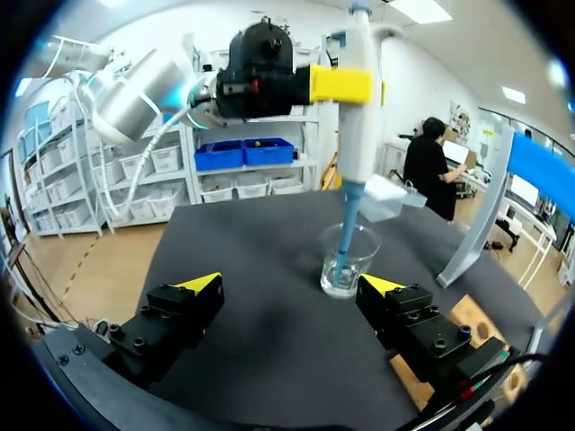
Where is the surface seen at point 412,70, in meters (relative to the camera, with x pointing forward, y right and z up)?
(1.959, 1.967, 2.255)

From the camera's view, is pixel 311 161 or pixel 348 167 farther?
pixel 311 161

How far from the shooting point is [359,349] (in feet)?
0.519

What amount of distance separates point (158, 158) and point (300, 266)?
169.0 cm

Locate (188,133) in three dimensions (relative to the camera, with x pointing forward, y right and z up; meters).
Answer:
(1.300, -0.845, 0.626)

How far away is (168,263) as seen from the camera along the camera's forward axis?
0.861 feet

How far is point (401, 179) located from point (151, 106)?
2.330 meters

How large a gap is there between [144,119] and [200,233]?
0.782 feet

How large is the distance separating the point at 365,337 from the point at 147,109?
0.417 m

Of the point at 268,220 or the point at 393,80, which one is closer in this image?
the point at 268,220

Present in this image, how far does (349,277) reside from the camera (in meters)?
0.199

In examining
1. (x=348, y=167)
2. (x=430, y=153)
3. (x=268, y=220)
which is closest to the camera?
(x=348, y=167)

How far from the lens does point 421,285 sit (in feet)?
0.752

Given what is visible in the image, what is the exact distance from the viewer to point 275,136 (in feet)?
6.701

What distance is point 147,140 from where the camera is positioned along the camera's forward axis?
1.569 meters

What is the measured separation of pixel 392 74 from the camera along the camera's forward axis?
196.1 centimetres

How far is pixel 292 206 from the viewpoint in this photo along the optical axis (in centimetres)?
45.1

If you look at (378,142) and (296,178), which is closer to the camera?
(296,178)

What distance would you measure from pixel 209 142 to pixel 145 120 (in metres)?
1.895

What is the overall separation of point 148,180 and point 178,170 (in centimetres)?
32.0

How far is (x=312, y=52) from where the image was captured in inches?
48.45

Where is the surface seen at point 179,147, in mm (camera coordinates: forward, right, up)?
(1420, -1002, 554)

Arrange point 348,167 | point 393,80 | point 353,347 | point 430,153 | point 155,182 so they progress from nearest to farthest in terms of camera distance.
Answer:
point 348,167, point 353,347, point 430,153, point 155,182, point 393,80
